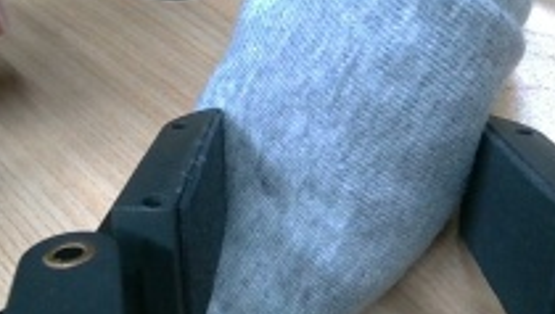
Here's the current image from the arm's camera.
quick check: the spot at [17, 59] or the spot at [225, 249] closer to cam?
spot at [225, 249]
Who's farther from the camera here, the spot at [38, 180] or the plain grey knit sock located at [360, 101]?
spot at [38, 180]
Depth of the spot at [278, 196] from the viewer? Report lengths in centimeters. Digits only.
8.2
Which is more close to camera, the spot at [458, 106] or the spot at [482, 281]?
spot at [458, 106]
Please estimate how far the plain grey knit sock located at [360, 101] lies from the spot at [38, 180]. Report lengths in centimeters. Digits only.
10.5
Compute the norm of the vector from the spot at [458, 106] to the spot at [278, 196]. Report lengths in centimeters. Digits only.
2.8
